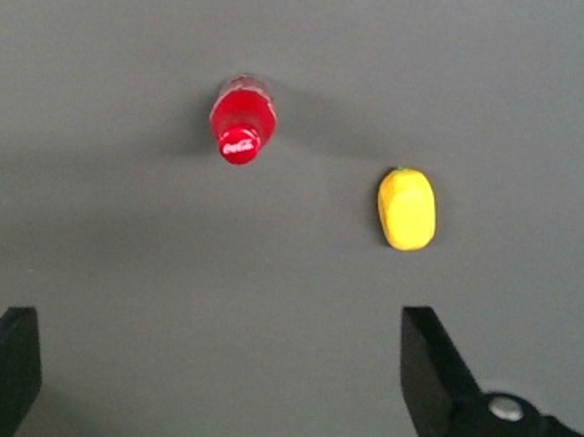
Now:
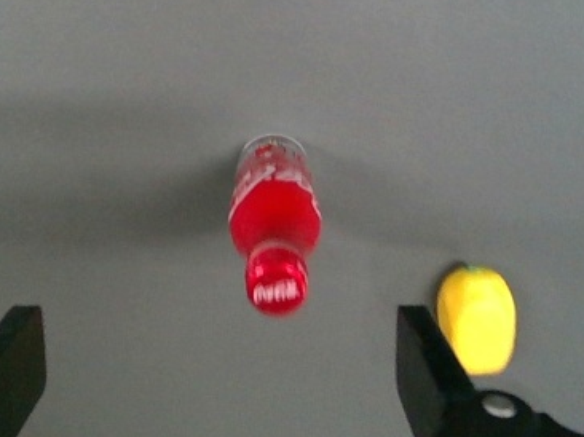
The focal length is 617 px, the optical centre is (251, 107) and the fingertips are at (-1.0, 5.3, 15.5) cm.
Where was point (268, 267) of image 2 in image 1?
[233, 131]
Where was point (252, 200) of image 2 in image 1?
[225, 101]
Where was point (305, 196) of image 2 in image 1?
[263, 100]
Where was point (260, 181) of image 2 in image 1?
[231, 91]
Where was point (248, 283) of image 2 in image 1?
[220, 146]
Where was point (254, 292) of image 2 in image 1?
[224, 148]
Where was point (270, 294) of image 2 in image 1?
[234, 148]
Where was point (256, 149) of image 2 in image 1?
[231, 80]
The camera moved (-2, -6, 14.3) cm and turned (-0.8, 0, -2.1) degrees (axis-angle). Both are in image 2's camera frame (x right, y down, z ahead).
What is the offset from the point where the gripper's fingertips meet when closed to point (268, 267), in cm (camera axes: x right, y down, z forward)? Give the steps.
In image 1: (233, 131)
Lens distortion: small
Corrected for the turn = (233, 131) rotated by (0.8, 0, 2.1) degrees = (232, 122)
Shift in y = 122 − 267 = -145 px
Pixels from centre = 122 − 107 = 15 px
Depth = (focal length × move down − pixels from centre × move ahead) / shift = (617 × (-6) − 15 × 14.3) / (-145) = (-3702 − 214.5) / (-145) = -3916.5 / (-145) = 27.0 cm
Right of the camera = (x − centre x) × depth / focal length = (268 − 251) × 27.0 / 617 = 0.7 cm
Down from the camera = (y − centre y) × depth / focal length = (267 − 107) × 27.0 / 617 = 7.0 cm
Offset = (right, down, depth) − fingertips = (0.7, 7.0, 27.0) − (-1.0, 5.3, 15.5) = (1.7, 1.7, 11.5) cm
Between the fingers? no
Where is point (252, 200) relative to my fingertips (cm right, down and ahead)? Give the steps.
In image 1: (225, 101)
Lens distortion: small
Corrected for the turn = (225, 101) rotated by (0.8, 0, 2.1) degrees = (225, 91)
Shift in y = 91 − 200 = -109 px
Pixels from centre = 91 − 107 = -16 px
Depth = (focal length × move down − pixels from centre × move ahead) / shift = (617 × (-6) − (-16) × 14.3) / (-109) = (-3702 − (-228.8)) / (-109) = -3473.2 / (-109) = 31.9 cm
Right of the camera = (x − centre x) × depth / focal length = (252 − 251) × 31.9 / 617 = 0.1 cm
Down from the camera = (y − centre y) × depth / focal length = (200 − 107) × 31.9 / 617 = 4.8 cm
Offset = (right, down, depth) − fingertips = (0.1, 4.8, 31.9) − (-1.0, 5.3, 15.5) = (1.1, -0.5, 16.4) cm
Between the fingers? no
